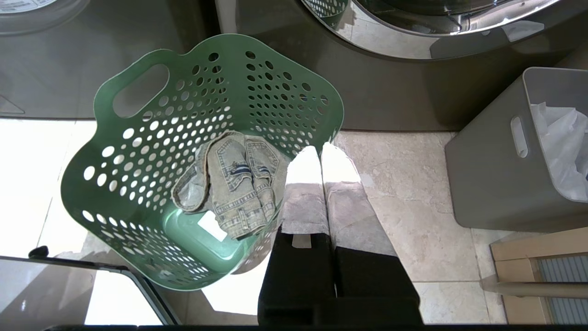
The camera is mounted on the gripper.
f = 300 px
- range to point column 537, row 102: 60 centimeters
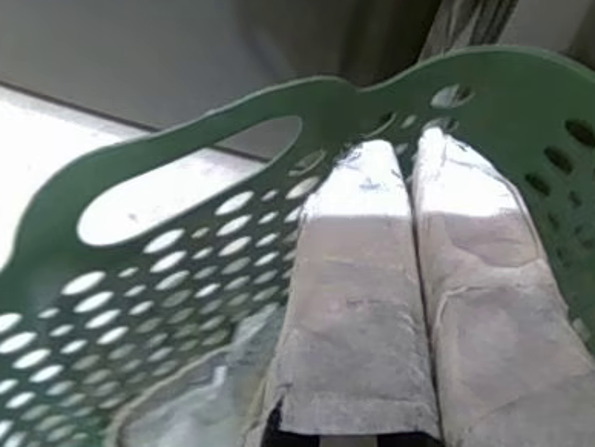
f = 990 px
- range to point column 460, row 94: 46 centimeters
